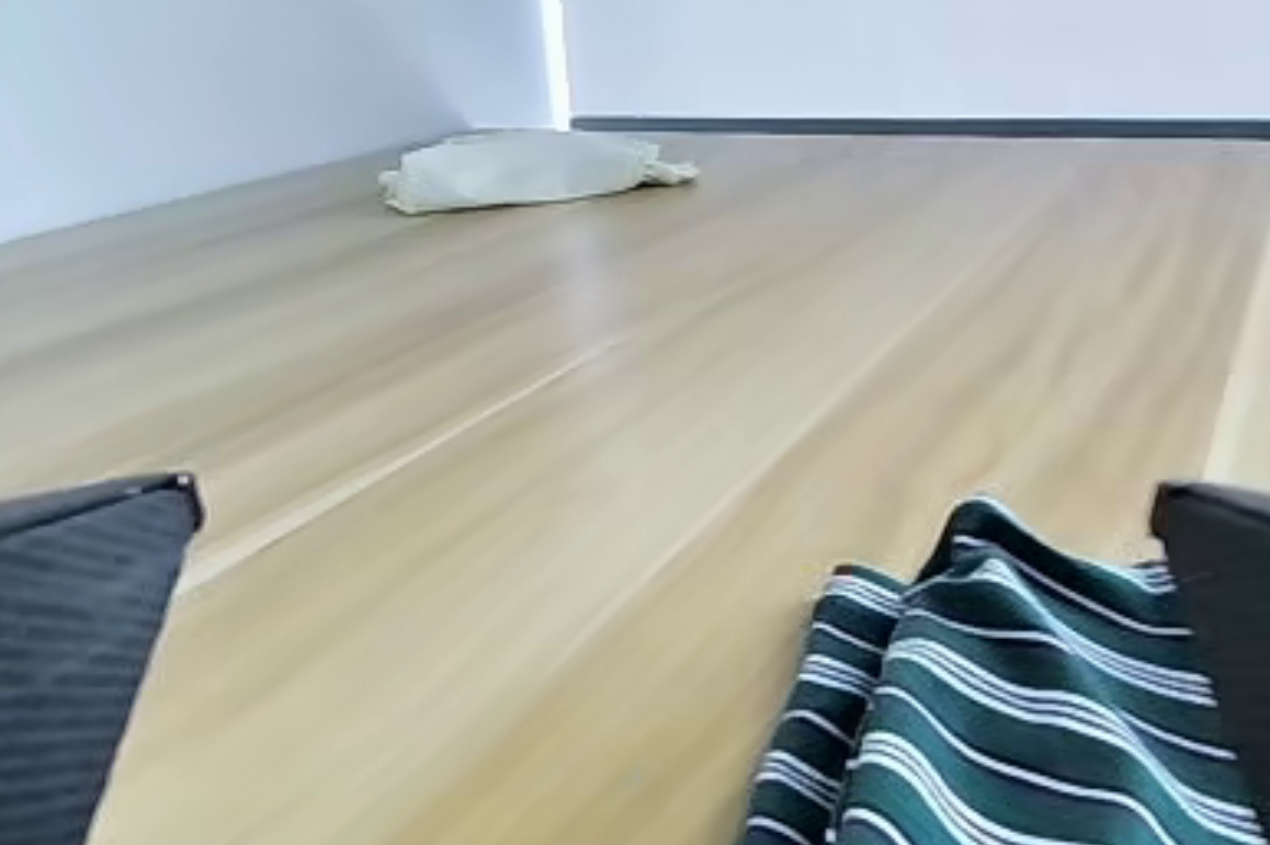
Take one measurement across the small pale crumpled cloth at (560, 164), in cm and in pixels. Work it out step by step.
Real span ≈ 21.0 cm
Edge pixels: (379, 179), (664, 156)
Apparent span = √((664 − 379)² + (179 − 156)²) = 286 px
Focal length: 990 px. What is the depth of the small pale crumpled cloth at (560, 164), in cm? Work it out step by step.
Depth = focal length × real span ÷ apparent span = 990 × 21.0 ÷ 286 = 72.7 cm
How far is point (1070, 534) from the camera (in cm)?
29.8
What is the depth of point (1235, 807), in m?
0.20
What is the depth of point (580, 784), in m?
0.23
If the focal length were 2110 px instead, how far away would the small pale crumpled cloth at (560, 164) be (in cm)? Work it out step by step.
Depth = focal length × real span ÷ apparent span = 2110 × 21.0 ÷ 286 = 154.9 cm
